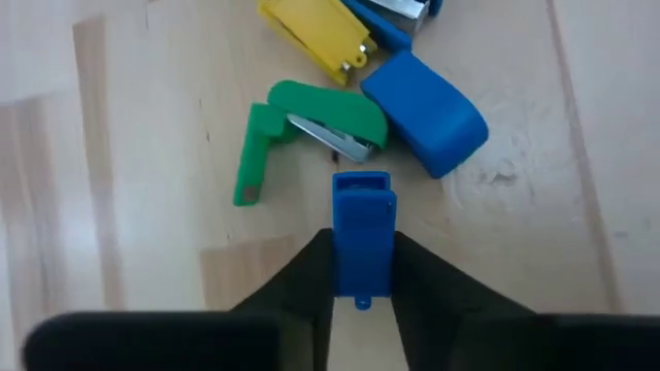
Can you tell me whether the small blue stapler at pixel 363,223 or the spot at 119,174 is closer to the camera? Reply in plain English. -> Checking the small blue stapler at pixel 363,223 against the spot at 119,174, the one with less depth is the small blue stapler at pixel 363,223.
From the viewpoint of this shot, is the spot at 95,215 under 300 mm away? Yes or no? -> Yes
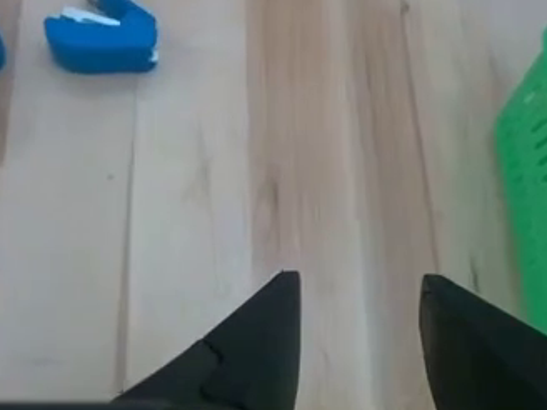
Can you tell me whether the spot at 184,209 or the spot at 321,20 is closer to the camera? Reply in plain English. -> Checking the spot at 184,209 against the spot at 321,20, the one with less depth is the spot at 184,209.
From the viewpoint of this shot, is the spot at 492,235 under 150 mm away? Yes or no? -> No
